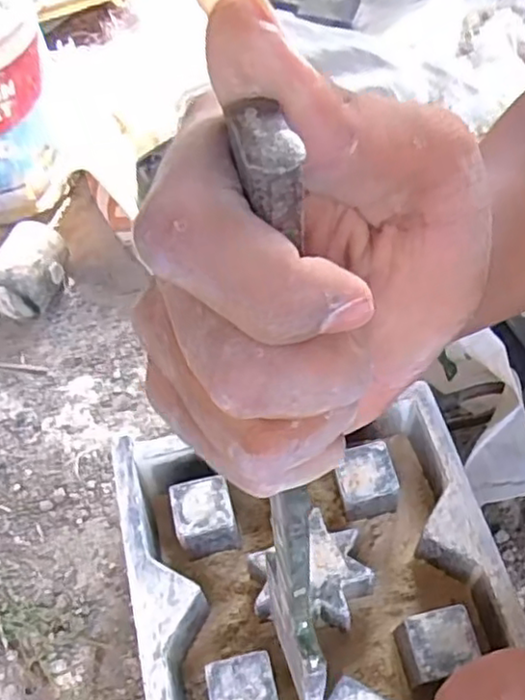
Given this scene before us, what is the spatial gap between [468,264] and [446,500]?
11.43 inches

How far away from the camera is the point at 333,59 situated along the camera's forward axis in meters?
0.874

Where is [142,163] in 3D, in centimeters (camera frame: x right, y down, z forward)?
(-12.3, -18.4, 75.3)

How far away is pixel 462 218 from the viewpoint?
16.1 cm

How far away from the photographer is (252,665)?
363 mm

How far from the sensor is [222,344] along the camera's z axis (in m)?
0.138

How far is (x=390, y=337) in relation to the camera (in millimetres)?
175

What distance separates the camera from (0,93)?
27.41 inches

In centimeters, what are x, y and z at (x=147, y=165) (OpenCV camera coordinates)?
(-11.7, -18.1, 74.8)

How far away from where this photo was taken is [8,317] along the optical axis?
0.710 m

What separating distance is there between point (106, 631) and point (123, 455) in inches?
6.54

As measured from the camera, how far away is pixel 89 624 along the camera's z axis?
1.683ft

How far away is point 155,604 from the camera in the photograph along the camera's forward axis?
0.390 meters

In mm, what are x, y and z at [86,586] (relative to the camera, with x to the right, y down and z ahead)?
(-145, 198, 532)
